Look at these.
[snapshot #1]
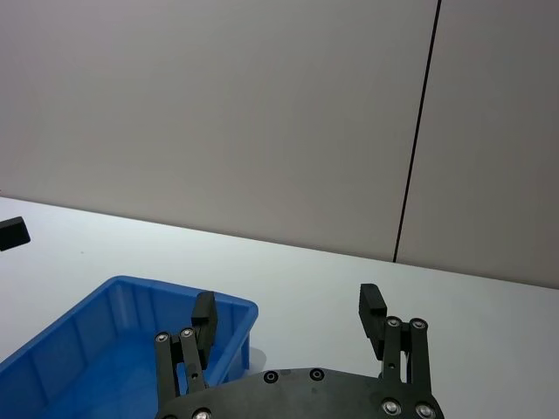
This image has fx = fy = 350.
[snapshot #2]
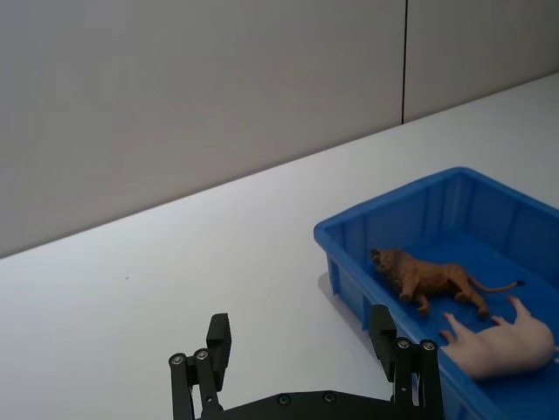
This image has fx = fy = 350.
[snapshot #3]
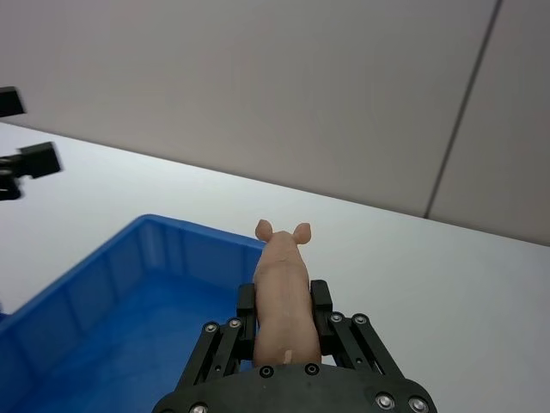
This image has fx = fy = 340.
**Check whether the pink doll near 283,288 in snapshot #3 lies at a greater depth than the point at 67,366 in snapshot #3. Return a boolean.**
false

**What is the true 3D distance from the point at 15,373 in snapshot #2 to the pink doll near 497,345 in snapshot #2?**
about 0.380 m

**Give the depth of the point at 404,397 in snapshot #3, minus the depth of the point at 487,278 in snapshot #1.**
-0.413 m

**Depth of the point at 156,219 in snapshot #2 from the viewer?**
about 0.460 m

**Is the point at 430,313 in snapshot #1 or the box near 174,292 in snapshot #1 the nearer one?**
the box near 174,292 in snapshot #1

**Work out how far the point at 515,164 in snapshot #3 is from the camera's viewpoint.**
about 0.450 m

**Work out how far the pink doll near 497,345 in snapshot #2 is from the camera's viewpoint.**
about 0.232 m

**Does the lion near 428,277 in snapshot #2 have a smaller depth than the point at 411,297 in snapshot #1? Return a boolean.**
true

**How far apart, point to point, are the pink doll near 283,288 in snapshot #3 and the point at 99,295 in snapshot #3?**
about 0.245 m

